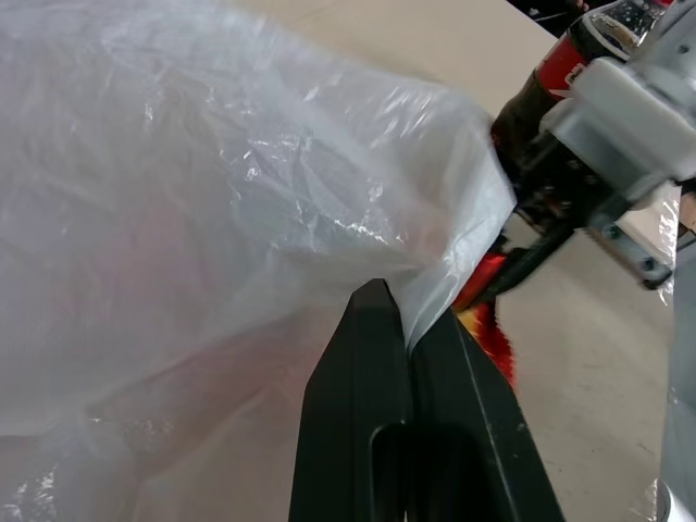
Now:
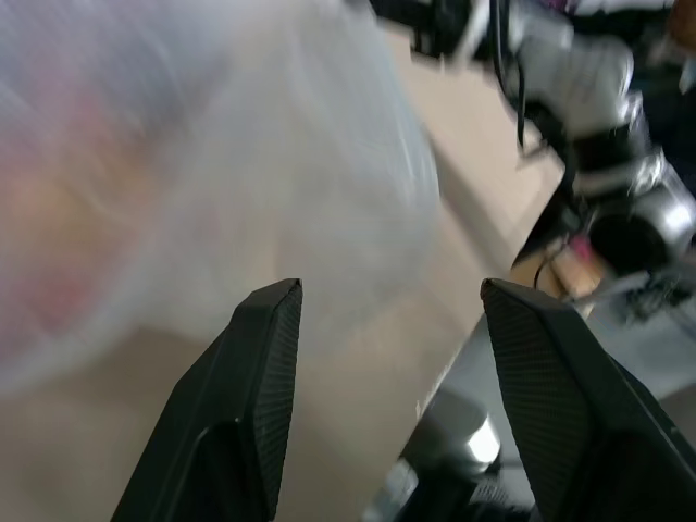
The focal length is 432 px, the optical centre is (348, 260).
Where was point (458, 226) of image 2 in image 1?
[607, 319]
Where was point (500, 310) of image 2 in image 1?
on the gripper
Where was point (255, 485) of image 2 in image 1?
on the gripper
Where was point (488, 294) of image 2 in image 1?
on the gripper
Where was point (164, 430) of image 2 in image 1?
on the gripper
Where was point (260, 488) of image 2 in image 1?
on the gripper
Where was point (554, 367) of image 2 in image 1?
on the gripper
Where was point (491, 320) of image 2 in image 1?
on the gripper
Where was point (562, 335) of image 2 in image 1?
on the gripper
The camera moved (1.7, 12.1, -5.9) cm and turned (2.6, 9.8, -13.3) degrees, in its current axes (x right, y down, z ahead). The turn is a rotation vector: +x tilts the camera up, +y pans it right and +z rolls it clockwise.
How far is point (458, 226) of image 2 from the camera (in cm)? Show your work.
Match in image 1: (607, 319)
Lens distortion: small
Without the rotation = (607, 319) rotated by (-2.6, -9.8, 13.3) degrees = (497, 380)
Disparity in y = 380 - 226 = 154 px
Pixels from centre = 380 - 260 = 120 px
Depth = (focal length * move down - pixels from centre * move ahead) / disparity = (432 * 12.1 - 120 * (-5.9)) / 154 = (5227.2 - (-708)) / 154 = 5935.2 / 154 = 38.5 cm
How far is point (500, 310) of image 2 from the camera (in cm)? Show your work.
Match in image 1: it moves with the camera, so can't triangulate
Estimated depth: about 9.1 cm
